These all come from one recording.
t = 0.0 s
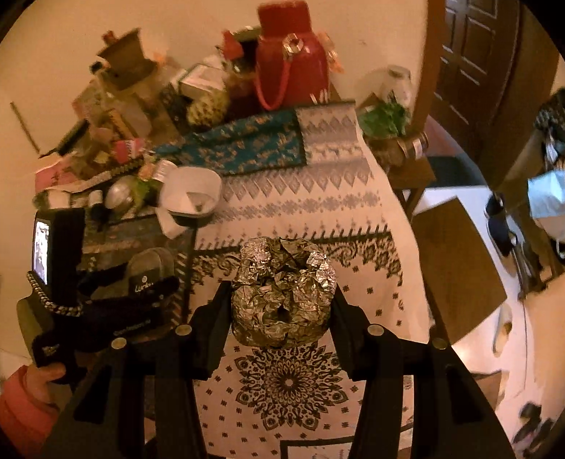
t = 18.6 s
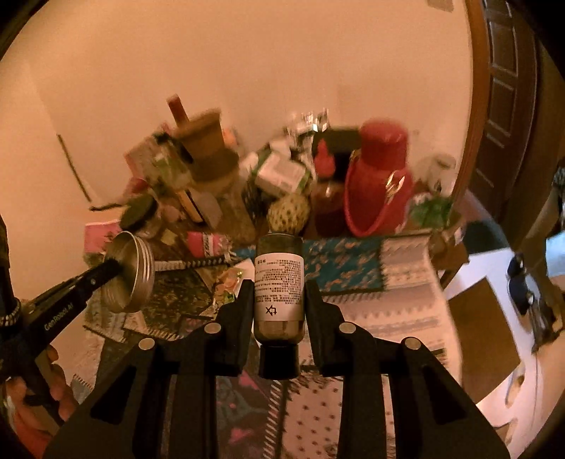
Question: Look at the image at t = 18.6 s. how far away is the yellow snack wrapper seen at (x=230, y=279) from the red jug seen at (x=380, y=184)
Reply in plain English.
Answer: The vector from the red jug seen at (x=380, y=184) to the yellow snack wrapper seen at (x=230, y=279) has a length of 10.7 in.

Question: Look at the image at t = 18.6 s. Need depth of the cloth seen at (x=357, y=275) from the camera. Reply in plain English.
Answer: Measured from the camera, the cloth seen at (x=357, y=275) is 12.6 in away.

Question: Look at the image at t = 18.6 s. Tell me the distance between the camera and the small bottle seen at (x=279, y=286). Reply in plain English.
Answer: The camera sees the small bottle seen at (x=279, y=286) at a depth of 4.1 in.

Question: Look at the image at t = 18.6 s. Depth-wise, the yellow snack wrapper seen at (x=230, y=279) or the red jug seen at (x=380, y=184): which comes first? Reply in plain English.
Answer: Of the red jug seen at (x=380, y=184) and the yellow snack wrapper seen at (x=230, y=279), the one nearer the lens is the red jug.

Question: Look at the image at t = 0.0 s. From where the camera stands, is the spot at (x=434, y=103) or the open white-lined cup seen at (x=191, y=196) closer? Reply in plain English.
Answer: For the spot at (x=434, y=103) versus the open white-lined cup seen at (x=191, y=196), closer to the camera is the open white-lined cup seen at (x=191, y=196).

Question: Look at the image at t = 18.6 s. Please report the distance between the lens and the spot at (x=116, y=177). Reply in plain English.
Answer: The picture puts the spot at (x=116, y=177) at a depth of 27.5 in.

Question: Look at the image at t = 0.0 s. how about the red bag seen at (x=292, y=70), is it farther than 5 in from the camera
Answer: Yes.

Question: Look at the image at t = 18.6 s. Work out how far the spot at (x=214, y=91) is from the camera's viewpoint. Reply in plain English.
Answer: The spot at (x=214, y=91) appears at a camera distance of 18.5 in.

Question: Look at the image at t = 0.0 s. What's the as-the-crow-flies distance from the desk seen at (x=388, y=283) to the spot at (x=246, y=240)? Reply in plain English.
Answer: Taking depth into account, the desk seen at (x=388, y=283) and the spot at (x=246, y=240) are 6.1 in apart.

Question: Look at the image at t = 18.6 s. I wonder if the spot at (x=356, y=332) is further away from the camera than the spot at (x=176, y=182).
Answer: No.

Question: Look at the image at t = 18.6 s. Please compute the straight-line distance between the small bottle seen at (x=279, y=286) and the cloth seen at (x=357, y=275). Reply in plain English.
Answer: The segment joining the small bottle seen at (x=279, y=286) and the cloth seen at (x=357, y=275) has a length of 10.0 in.

